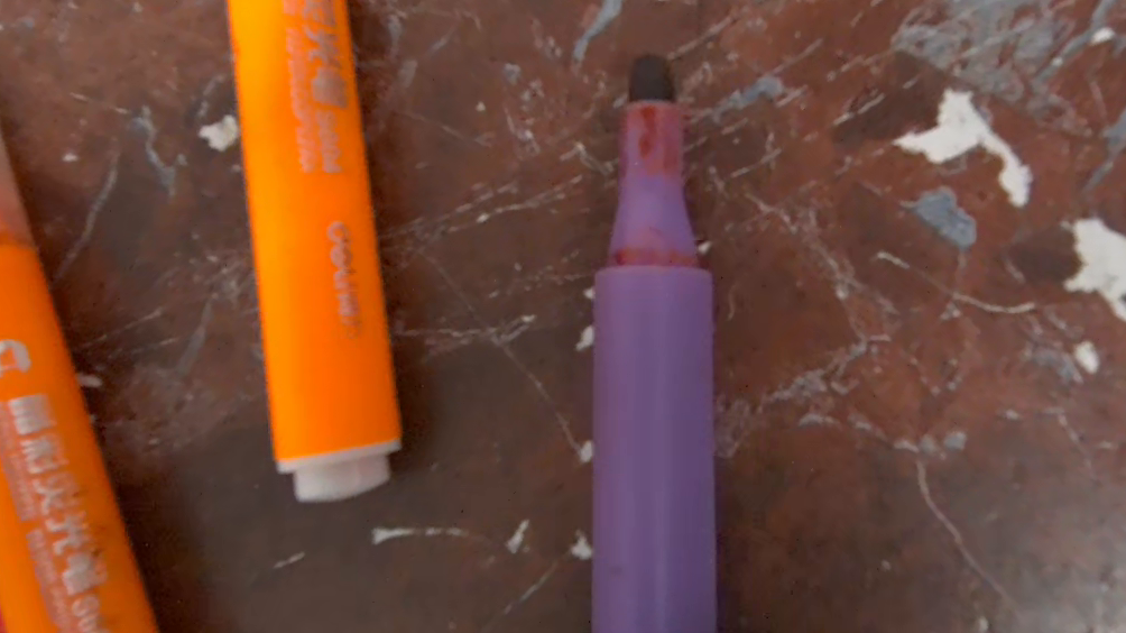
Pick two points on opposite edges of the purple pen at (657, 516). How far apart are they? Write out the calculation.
Actual size ≈ 1.4 cm
Endpoints: (593, 516), (714, 516)
Apparent size = 714 - 593 = 121 px
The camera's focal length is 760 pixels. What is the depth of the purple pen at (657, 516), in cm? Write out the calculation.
Depth = focal length * actual size / apparent size = 760 * 1.4 / 121 = 8.8 cm
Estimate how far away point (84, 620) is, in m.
0.103
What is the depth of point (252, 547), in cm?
11.1
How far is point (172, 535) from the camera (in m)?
0.114
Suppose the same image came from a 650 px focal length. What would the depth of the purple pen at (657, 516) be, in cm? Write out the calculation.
Depth = focal length * actual size / apparent size = 650 * 1.4 / 121 = 7.5 cm
